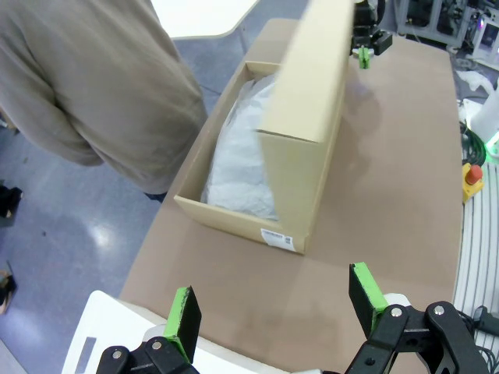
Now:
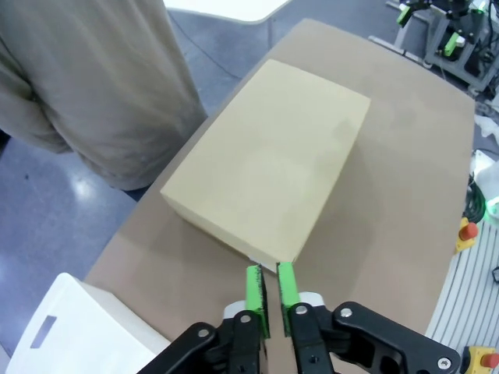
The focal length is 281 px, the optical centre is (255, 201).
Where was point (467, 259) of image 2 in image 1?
[481, 203]
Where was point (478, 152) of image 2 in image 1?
[465, 101]
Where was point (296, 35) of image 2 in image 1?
[266, 36]
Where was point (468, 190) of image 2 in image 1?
[464, 137]
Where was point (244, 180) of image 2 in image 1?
[246, 169]
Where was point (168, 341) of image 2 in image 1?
[209, 340]
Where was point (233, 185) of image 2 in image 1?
[237, 175]
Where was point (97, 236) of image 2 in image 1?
[125, 274]
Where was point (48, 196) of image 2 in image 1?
[69, 247]
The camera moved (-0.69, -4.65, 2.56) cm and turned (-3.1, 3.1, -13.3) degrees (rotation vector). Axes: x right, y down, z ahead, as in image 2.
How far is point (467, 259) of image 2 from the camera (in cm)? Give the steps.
Match in image 1: (481, 203)
Lens distortion: too large to triangulate
Estimated depth ≈ 58.8 cm
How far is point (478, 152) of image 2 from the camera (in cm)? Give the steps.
Match in image 1: (465, 101)
Lens distortion: too large to triangulate
Estimated depth ≈ 71.7 cm
